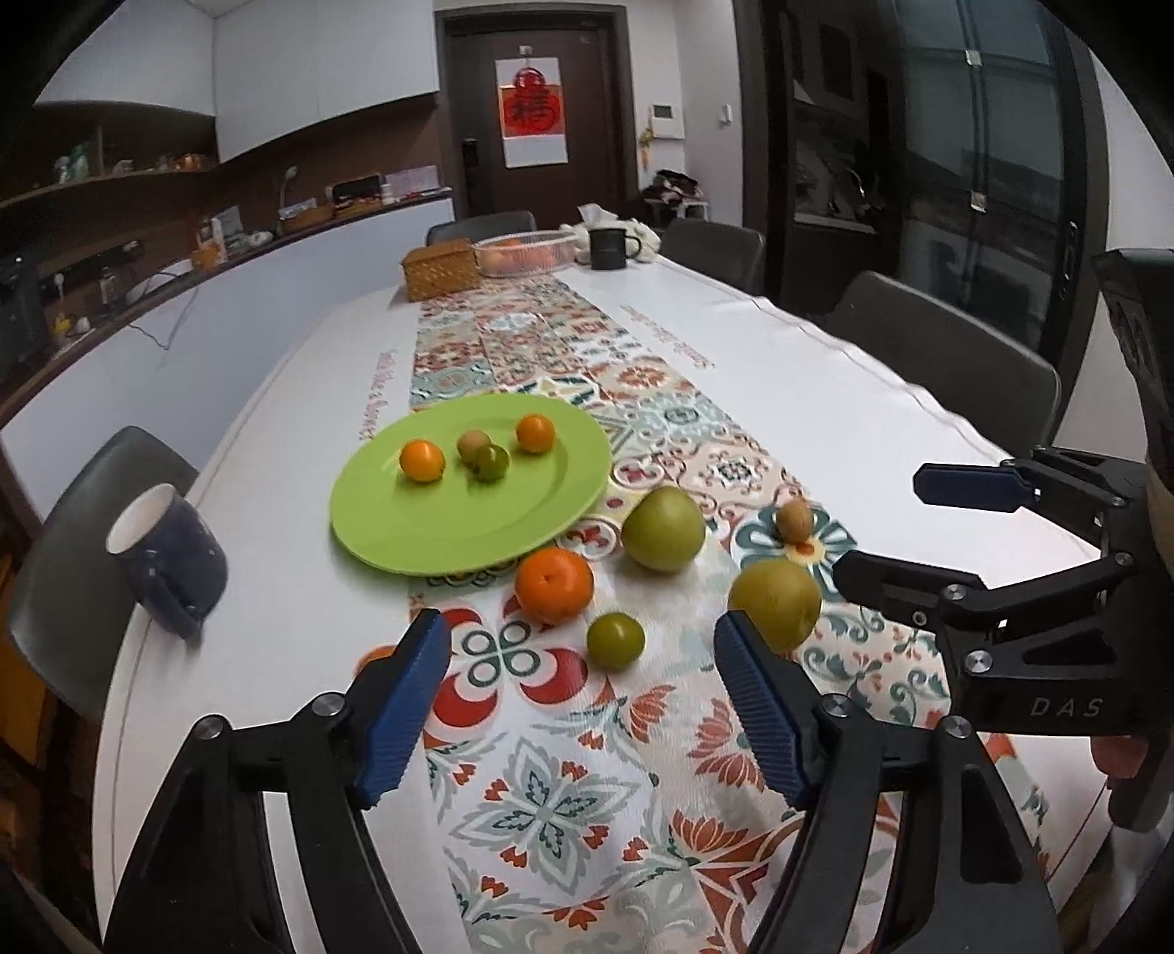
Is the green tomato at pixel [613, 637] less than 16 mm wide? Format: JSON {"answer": false}
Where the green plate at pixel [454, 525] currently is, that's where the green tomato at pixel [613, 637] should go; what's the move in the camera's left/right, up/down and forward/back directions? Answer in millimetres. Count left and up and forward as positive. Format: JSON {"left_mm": 104, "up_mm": 49, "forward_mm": 95}
